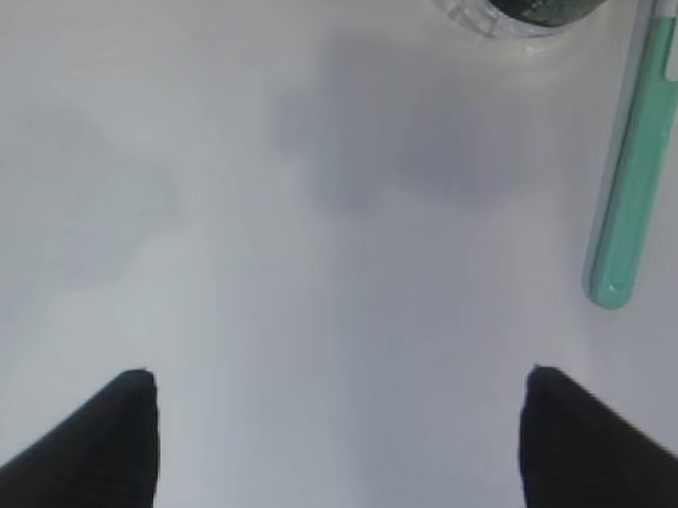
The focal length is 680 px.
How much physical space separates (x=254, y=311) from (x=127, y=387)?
0.505 feet

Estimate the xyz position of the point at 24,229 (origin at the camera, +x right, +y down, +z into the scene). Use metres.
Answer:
(-0.115, -0.009, 0.250)

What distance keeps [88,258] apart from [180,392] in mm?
61

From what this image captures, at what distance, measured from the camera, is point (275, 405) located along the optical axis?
0.26m

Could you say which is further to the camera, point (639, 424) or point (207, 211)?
point (639, 424)

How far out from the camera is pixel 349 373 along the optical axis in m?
0.27

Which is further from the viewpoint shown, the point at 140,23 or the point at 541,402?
the point at 140,23

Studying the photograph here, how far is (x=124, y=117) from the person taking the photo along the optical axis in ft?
0.83

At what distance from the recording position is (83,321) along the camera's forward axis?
25.4cm

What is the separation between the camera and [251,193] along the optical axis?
0.855ft

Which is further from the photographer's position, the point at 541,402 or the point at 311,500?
the point at 311,500

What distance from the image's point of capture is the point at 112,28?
0.25 meters

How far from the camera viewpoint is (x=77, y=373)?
0.25m

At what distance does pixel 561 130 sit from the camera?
0.28 metres

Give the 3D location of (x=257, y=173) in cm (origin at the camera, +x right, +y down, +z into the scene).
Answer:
(-3.1, -3.1, 26.1)

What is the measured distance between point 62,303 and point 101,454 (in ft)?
0.57

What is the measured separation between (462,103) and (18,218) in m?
0.17

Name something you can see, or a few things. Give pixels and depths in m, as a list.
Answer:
- green pen (641,165): 0.271 m
